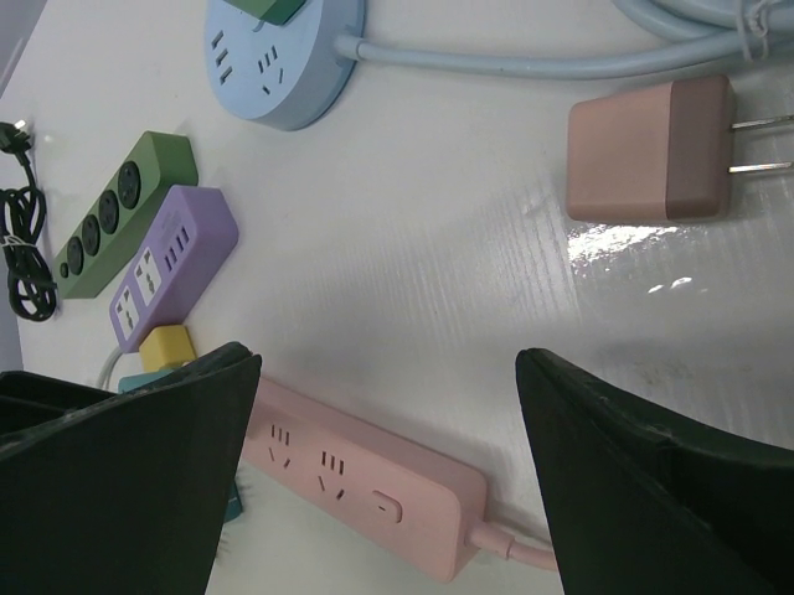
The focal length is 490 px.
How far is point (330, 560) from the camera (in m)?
0.289
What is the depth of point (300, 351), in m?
0.296
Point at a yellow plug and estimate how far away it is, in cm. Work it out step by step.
Position in the image: (166, 347)
Endpoints: (141, 354), (190, 341)
Size in pixels = sqrt((190 - 141)^2 + (354 - 341)^2) = 51 px
Physical size: about 4.0 cm
Depth = focal length * physical size / size in pixels = 490 * 4.0 / 51 = 38.4 cm
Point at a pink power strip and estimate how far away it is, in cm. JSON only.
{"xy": [414, 501], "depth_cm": 21.0}
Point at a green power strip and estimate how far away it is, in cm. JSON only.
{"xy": [108, 236], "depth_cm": 40.4}
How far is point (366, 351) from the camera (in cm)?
26.2
